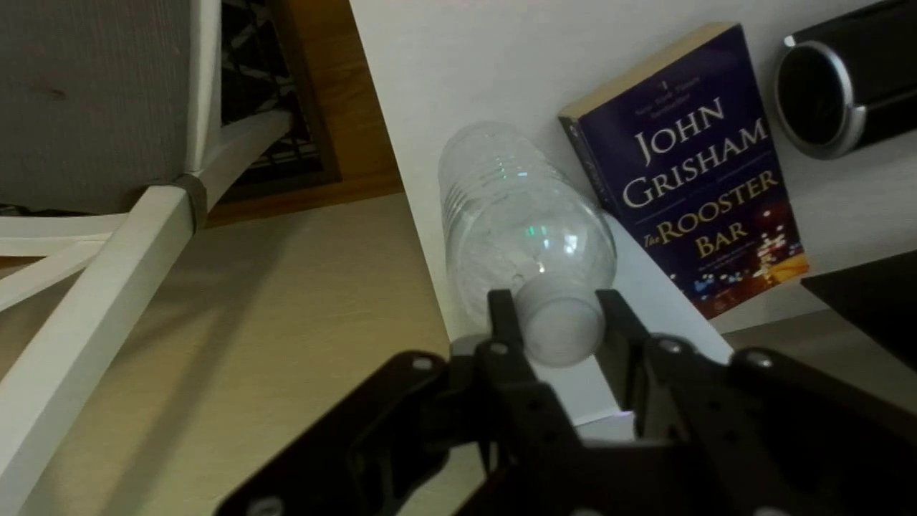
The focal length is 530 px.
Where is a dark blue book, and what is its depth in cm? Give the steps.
Position in the image: (695, 172)
Edge pixels: (616, 217), (772, 140)
Apparent size = sqrt((772 - 616)^2 + (217 - 140)^2) = 174 px
Physical size ≈ 10.5 cm
Depth = focal length * physical size / apparent size = 530 * 10.5 / 174 = 32.0 cm
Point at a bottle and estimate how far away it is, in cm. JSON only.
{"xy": [522, 215], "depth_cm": 18.9}
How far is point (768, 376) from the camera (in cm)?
11.4
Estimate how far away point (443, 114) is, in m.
0.33
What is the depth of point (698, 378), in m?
0.11
